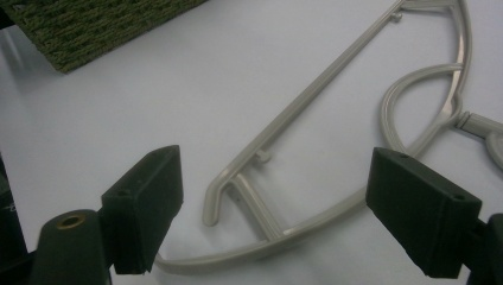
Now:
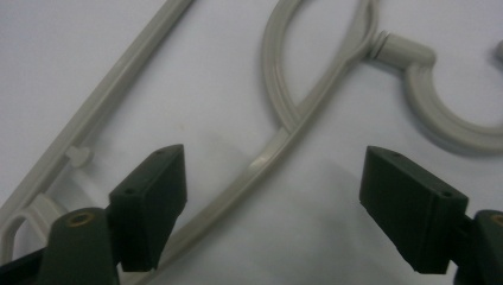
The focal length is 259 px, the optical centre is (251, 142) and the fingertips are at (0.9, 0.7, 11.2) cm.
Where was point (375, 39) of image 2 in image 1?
[461, 116]
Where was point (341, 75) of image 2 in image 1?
[437, 134]
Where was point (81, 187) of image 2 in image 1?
[256, 178]
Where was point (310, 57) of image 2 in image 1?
[412, 122]
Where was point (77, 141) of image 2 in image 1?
[264, 148]
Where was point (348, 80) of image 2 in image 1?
[440, 139]
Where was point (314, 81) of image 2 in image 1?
[416, 136]
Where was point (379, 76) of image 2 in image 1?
[464, 140]
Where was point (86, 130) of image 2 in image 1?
[266, 142]
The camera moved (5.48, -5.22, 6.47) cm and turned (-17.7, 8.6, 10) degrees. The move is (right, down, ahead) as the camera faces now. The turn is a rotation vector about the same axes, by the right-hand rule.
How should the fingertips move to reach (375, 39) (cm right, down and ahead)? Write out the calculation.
In image 1: (461, 116)
Lens distortion: small
With the camera's turn undone = (461, 116) rotated by (17.7, -8.6, -10) degrees = (406, 3)
Disparity in y = 3 - 39 = -36 px
Pixels from centre = 3 - 142 = -139 px
Depth = (focal length * move down - pixels from centre * move ahead) / disparity = (259 * (-5.22) - (-139) * 6.47) / (-36) = (-1351.98 - (-899.33)) / (-36) = -452.65 / (-36) = 12.6 cm
Right of the camera = (x - centre x) * depth / focal length = (375 - 251) * 12.6 / 259 = 6.0 cm
Down from the camera = (y - centre y) * depth / focal length = (39 - 142) * 12.6 / 259 = -5.0 cm
Offset = (right, down, depth) - fingertips = (6.0, -5.0, 12.6) - (0.9, 0.7, 11.2) = (5.1, -5.7, 1.4) cm
Would closing now pinch that exact spot? no
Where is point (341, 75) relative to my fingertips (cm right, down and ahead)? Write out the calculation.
In image 1: (437, 134)
Lens distortion: small
With the camera's turn undone = (437, 134) rotated by (17.7, -8.6, -10) degrees = (384, 26)
Disparity in y = 26 - 75 = -49 px
Pixels from centre = 26 - 142 = -116 px
Depth = (focal length * move down - pixels from centre * move ahead) / disparity = (259 * (-5.22) - (-116) * 6.47) / (-49) = (-1351.98 - (-750.52)) / (-49) = -601.46 / (-49) = 12.3 cm
Right of the camera = (x - centre x) * depth / focal length = (341 - 251) * 12.3 / 259 = 4.3 cm
Down from the camera = (y - centre y) * depth / focal length = (75 - 142) * 12.3 / 259 = -3.2 cm
Offset = (right, down, depth) - fingertips = (4.3, -3.2, 12.3) - (0.9, 0.7, 11.2) = (3.4, -3.9, 1.1) cm
Would closing now pinch that exact spot? no
